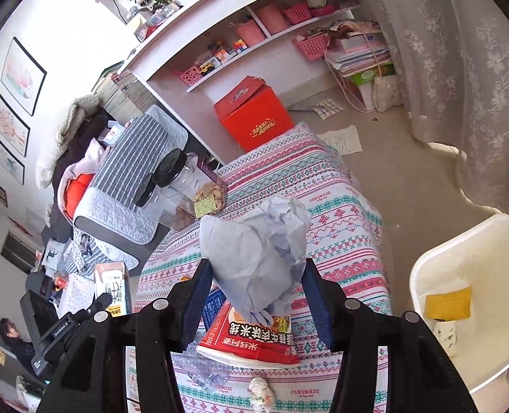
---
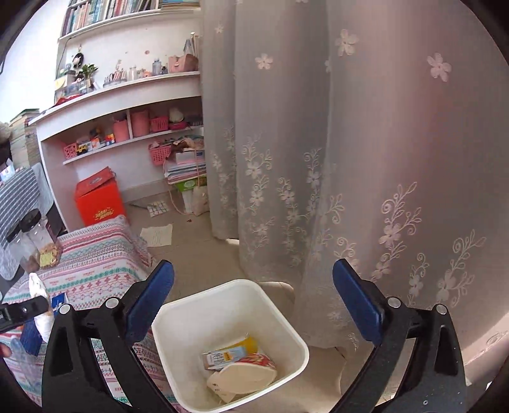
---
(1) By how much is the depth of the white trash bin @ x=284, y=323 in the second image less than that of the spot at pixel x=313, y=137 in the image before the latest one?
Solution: 0.204 m
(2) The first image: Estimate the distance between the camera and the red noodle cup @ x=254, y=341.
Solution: ~0.198 m
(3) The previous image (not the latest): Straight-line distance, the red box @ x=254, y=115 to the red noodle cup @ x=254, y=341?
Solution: ~0.824 m
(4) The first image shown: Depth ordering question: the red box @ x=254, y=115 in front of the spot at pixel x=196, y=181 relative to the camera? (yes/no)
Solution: no
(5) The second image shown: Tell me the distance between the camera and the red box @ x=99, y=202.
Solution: ~0.765 m
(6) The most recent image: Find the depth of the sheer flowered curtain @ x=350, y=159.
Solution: ~0.219 m
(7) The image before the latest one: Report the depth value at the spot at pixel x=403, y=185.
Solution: ~0.536 m
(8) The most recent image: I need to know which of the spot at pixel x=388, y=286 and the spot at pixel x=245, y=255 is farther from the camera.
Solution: the spot at pixel x=245, y=255
